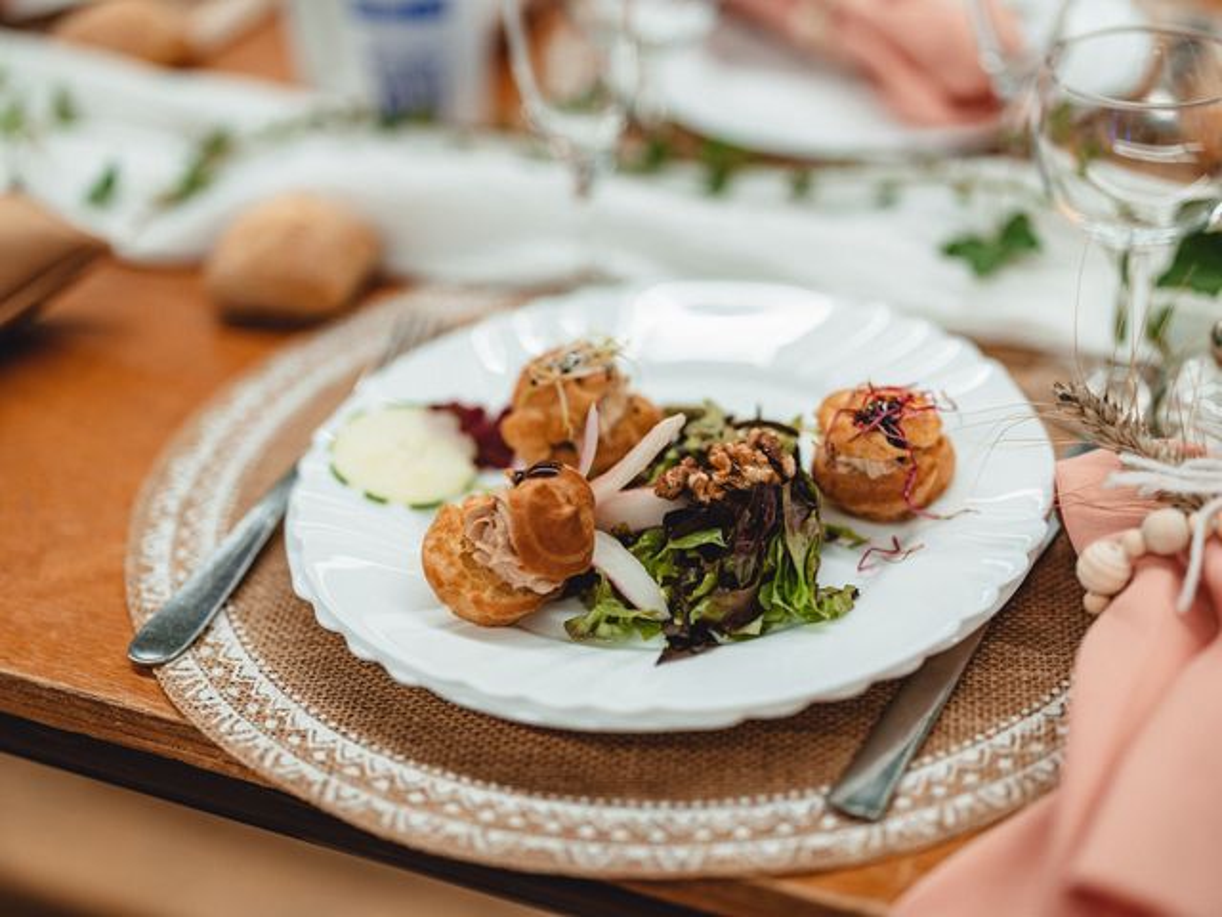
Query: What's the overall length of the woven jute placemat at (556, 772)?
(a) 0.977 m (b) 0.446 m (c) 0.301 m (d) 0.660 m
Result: c
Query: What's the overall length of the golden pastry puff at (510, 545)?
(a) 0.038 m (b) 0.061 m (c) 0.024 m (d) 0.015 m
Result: b
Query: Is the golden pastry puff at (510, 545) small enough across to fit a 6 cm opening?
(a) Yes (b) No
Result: a
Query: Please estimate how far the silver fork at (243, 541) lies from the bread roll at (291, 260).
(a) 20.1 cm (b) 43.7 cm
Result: a
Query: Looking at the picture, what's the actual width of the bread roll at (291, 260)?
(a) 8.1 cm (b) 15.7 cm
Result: a
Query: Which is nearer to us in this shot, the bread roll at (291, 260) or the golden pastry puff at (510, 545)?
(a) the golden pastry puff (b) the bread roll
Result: a
